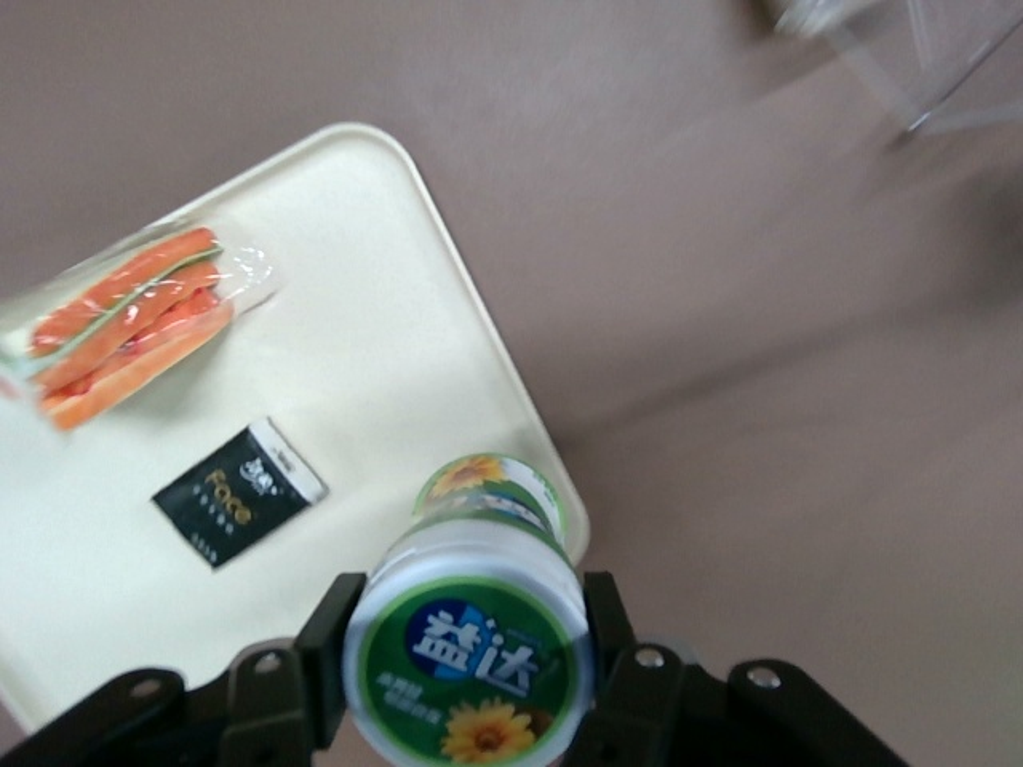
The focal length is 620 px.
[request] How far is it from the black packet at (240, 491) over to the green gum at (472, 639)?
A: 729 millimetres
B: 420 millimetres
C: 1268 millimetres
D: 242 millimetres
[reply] D: 242 millimetres
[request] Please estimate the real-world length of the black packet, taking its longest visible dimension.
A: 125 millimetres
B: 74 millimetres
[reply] B: 74 millimetres
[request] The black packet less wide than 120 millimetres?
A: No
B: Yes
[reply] B: Yes
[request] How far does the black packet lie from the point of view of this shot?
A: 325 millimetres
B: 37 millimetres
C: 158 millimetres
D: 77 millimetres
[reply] A: 325 millimetres
